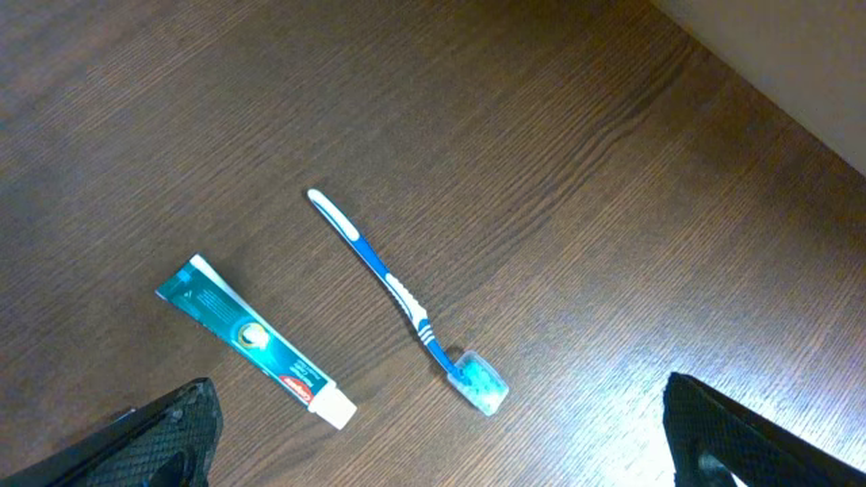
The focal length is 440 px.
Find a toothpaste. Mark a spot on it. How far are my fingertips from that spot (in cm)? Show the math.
Where the fingertips would meet: at (428, 403), depth ≈ 9.5 cm
Toothpaste: at (196, 290), depth ≈ 27.6 cm
Forward = object depth - fingertip depth = 27.6 - 9.5 = 18.1 cm
Right of the fingertips ≈ -14.7 cm
Down from the fingertips ≈ -0.4 cm
Distance = √(forward² + right² + down²) = √(18.1² + (-14.7)² + (-0.4)²) = 23.3 cm
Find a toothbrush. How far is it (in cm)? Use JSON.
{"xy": [474, 378], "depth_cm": 27.1}
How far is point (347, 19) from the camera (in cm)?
35.0
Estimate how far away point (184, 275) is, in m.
0.281
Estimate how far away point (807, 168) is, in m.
0.340
